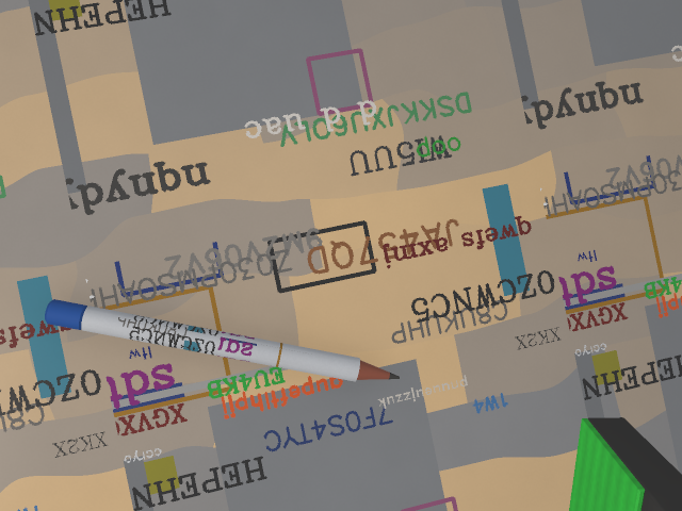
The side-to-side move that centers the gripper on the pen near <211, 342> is 3cm left.
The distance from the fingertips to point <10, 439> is 19cm.
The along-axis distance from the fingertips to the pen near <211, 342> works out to 14cm.
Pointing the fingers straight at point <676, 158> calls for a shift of 18cm right and 3cm up.
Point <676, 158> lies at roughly 29cm from the camera.
